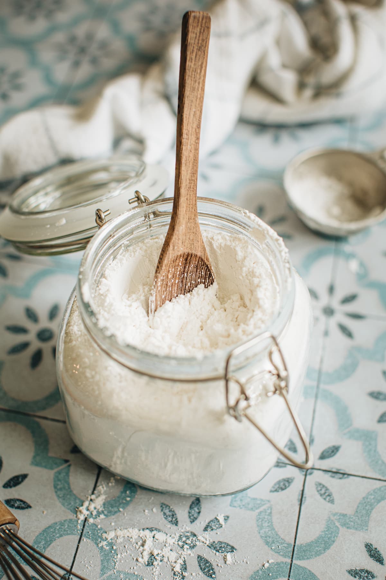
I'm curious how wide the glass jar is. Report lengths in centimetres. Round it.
roughly 13 cm
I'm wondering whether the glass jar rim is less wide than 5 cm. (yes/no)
no
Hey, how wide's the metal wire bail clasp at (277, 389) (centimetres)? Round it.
roughly 3 cm
